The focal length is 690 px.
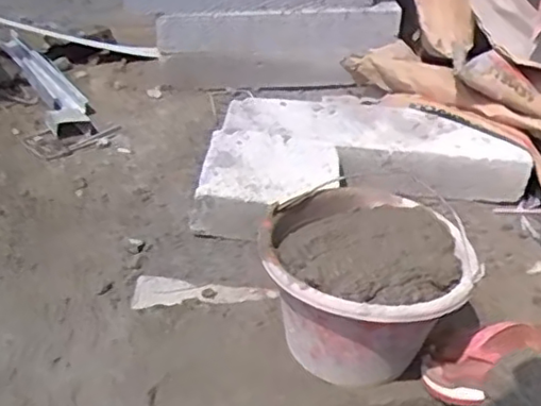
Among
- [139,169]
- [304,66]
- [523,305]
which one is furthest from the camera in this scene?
[304,66]

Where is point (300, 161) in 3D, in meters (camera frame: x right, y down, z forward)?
(0.052, -0.074, 1.225)

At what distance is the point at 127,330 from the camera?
0.865 metres

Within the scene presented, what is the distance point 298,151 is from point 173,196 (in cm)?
24.7

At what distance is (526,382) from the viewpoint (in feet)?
1.387

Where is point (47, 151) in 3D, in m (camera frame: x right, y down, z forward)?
(-0.452, -0.104, 1.397)

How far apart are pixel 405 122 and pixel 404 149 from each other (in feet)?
0.285

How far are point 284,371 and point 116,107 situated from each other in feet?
3.059

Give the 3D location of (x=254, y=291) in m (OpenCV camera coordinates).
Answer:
(-0.025, 0.137, 1.073)

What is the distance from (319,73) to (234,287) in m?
0.778

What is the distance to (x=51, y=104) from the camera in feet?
4.996

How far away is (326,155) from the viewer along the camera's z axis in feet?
4.091

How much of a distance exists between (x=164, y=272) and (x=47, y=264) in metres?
0.187

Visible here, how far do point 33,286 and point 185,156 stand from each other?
0.465m

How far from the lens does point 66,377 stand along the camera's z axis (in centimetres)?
80.0

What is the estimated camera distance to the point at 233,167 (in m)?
1.187

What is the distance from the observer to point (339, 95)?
5.517 feet

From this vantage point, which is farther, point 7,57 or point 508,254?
point 7,57

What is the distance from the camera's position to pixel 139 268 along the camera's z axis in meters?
1.118

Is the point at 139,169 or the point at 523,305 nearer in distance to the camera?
the point at 523,305

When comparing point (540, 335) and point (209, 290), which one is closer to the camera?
point (540, 335)

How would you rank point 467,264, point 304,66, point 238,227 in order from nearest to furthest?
1. point 467,264
2. point 238,227
3. point 304,66

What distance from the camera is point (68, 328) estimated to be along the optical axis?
874mm
